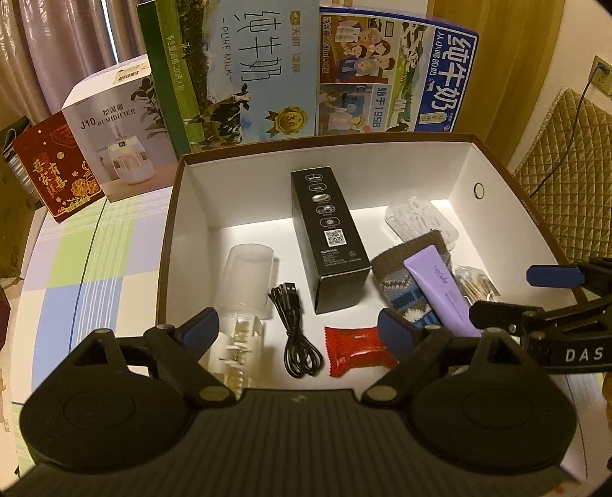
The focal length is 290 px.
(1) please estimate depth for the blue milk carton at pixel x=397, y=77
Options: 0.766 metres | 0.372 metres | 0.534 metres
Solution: 0.372 metres
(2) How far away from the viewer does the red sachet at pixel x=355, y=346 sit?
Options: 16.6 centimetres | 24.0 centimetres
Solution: 24.0 centimetres
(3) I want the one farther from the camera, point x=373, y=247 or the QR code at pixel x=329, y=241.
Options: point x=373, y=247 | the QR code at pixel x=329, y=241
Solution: point x=373, y=247
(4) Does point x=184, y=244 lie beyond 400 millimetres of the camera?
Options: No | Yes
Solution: No
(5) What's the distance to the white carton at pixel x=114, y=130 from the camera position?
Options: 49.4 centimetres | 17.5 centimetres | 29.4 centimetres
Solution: 29.4 centimetres
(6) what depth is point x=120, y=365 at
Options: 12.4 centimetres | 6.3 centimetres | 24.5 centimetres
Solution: 6.3 centimetres
